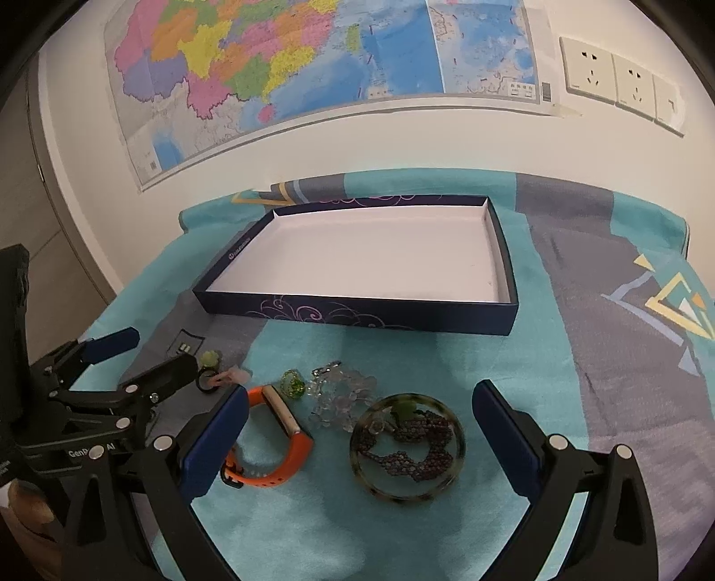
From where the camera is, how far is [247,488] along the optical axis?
13.2cm

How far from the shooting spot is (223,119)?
0.365m

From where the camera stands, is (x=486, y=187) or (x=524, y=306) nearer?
(x=524, y=306)

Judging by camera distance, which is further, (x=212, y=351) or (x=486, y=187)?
(x=486, y=187)

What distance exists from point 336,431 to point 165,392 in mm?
102

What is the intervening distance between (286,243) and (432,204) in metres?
0.191

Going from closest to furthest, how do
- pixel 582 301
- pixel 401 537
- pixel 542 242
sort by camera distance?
pixel 401 537, pixel 582 301, pixel 542 242

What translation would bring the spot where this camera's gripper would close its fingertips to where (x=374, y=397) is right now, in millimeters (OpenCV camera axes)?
(8, 19, 37)

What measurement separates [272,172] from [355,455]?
463 mm

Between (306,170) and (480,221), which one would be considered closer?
(480,221)

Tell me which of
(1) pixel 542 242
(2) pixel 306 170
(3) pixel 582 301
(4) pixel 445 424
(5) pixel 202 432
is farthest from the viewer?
(2) pixel 306 170

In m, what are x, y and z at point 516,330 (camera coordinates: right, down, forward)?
(0.117, 0.015, 0.180)

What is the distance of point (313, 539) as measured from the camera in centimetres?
10.6

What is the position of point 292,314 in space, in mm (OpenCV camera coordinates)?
(-56, 5, 226)

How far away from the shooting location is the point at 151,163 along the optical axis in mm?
468

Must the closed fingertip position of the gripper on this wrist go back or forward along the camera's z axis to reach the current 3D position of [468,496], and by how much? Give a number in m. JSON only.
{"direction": "back", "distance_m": 0.019}

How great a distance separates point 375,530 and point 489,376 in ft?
0.380

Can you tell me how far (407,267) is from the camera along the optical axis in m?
0.255

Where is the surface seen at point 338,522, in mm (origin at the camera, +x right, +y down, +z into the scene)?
(-11, 113, 113)

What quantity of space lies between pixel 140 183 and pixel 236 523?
2.726 feet

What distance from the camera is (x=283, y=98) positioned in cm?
32.5

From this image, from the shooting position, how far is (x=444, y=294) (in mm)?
221

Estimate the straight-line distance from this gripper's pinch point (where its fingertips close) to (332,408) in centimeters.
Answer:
4.6

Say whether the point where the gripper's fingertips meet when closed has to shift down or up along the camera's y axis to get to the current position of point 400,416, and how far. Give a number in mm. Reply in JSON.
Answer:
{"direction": "down", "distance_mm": 24}

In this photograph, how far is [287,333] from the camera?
8.84 inches

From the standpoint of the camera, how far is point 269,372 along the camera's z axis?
198 millimetres

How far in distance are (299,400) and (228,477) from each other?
2.84 inches
